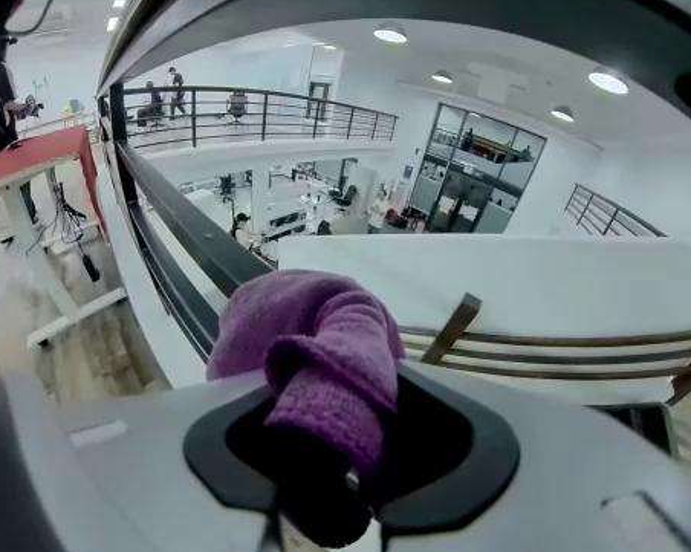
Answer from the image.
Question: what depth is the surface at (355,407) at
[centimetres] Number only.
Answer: 8.2

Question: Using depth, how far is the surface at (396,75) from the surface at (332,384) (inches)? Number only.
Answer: 313.9

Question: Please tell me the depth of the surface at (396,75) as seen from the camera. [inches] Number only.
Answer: 204.1

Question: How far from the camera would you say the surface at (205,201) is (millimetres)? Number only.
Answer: 6233

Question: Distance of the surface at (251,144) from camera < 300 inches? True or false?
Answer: true

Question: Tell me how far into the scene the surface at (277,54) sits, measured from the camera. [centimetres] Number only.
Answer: 435.5

